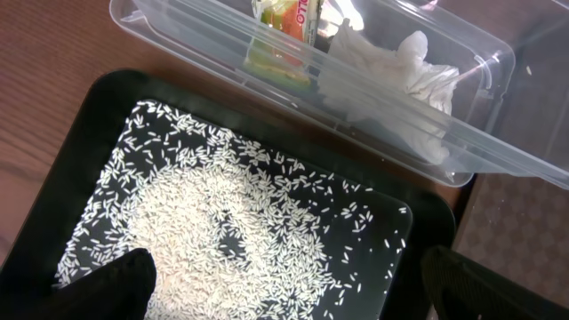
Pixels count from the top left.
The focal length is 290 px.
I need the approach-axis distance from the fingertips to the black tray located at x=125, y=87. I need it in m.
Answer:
The black tray located at x=125, y=87 is 0.141 m ahead.
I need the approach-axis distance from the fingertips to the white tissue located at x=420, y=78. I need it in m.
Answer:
The white tissue located at x=420, y=78 is 0.151 m ahead.
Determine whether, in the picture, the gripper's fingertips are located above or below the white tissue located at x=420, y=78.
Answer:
In the picture, the gripper's fingertips are below the white tissue located at x=420, y=78.
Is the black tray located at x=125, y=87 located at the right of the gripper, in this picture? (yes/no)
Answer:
no
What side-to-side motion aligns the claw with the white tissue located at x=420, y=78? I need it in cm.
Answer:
10.1 cm to the right or so.
